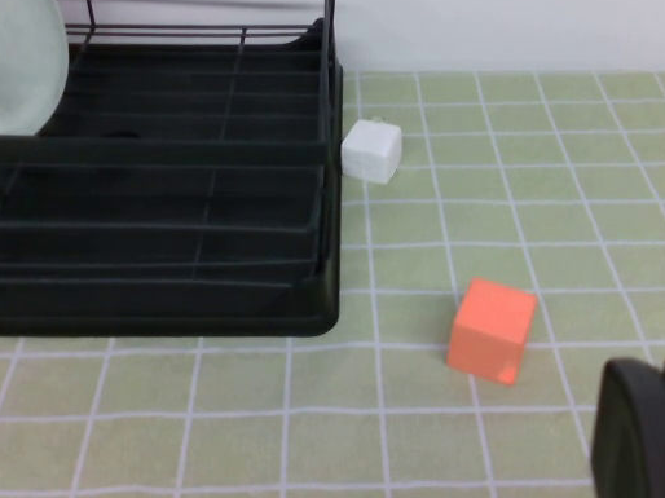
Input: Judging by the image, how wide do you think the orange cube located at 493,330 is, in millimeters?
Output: Approximately 39 millimeters
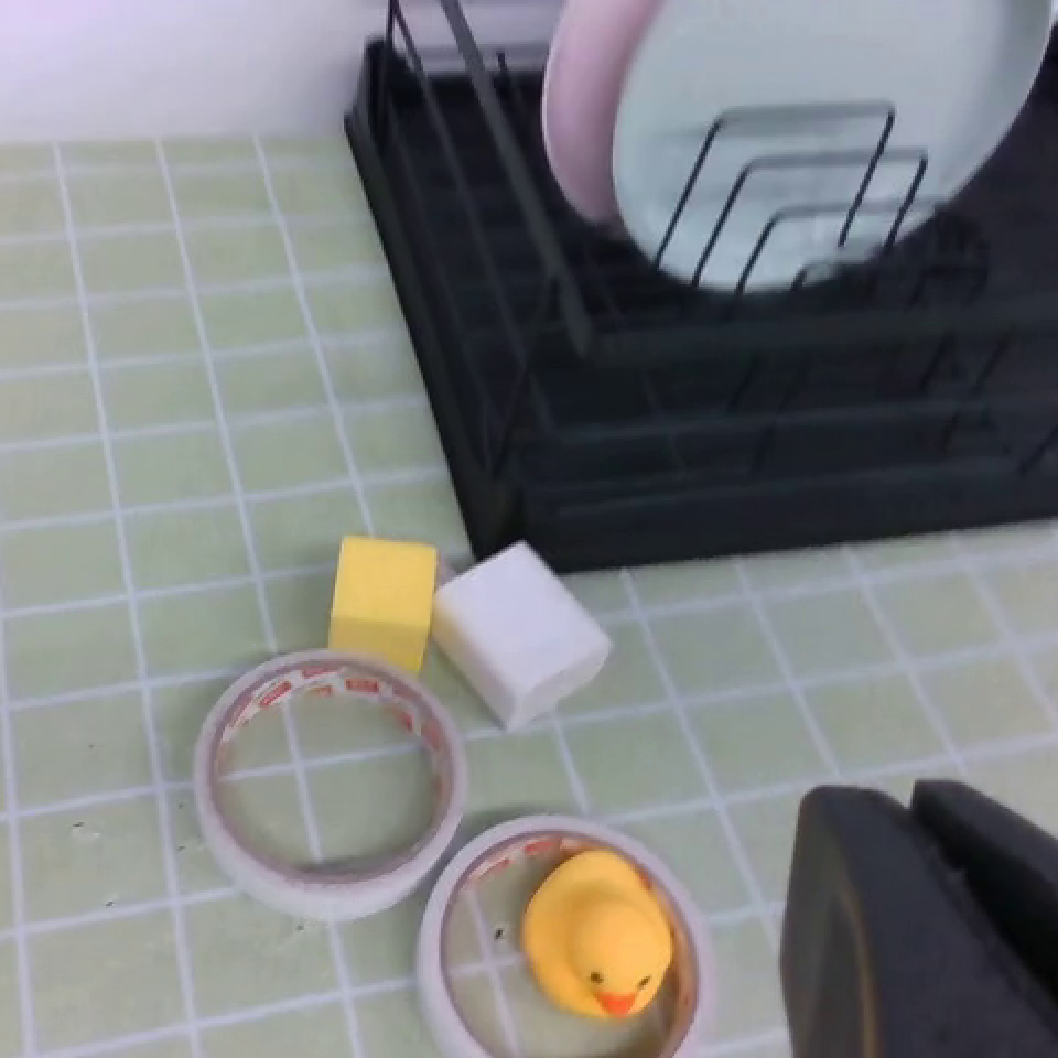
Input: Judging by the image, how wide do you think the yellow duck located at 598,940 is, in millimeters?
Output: Approximately 50 millimeters
